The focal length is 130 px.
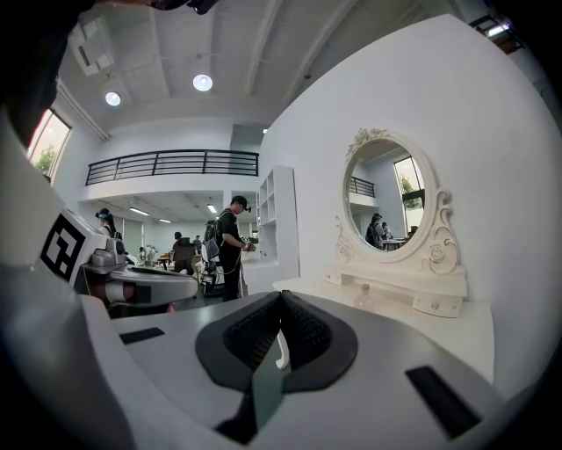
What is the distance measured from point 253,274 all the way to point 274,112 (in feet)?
15.459

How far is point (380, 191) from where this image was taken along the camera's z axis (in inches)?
23.03

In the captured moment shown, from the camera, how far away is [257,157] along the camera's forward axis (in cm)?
363.6

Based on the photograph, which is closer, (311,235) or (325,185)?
(325,185)

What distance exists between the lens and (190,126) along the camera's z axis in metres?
3.134

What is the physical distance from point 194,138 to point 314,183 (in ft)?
14.062

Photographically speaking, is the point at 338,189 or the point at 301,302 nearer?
the point at 301,302

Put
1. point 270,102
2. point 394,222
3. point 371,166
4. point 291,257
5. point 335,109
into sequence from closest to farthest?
1. point 394,222
2. point 371,166
3. point 335,109
4. point 291,257
5. point 270,102

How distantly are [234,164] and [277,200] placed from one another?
277.8 cm

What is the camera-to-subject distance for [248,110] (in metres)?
3.364

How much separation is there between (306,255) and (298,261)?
205 millimetres

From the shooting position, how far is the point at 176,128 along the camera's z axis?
2.973m

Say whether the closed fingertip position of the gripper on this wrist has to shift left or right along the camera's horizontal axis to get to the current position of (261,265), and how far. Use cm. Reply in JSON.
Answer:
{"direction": "left", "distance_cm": 21.7}

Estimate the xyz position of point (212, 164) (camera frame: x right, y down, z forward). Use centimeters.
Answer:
(-193.2, -166.6, 321.3)

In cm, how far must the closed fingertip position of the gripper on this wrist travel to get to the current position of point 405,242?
65.8

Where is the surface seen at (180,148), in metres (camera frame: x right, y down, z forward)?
(-2.988, -2.243, 3.007)

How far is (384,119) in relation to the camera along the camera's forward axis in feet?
1.520

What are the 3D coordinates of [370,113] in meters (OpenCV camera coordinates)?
(0.487, -0.622, 0.528)

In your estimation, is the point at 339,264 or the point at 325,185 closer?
the point at 339,264

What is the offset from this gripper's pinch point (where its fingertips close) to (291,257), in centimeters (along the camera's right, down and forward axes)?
(9.9, 28.6, 129.5)

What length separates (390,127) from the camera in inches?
17.42

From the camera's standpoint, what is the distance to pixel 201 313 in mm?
62

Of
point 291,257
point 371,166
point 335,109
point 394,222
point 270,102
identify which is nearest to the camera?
point 394,222

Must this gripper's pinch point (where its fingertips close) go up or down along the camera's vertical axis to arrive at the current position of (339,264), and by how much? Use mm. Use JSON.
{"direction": "down", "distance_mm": 196}

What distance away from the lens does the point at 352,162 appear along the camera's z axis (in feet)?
2.290

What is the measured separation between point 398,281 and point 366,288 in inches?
5.71

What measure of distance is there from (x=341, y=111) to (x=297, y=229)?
1157 mm
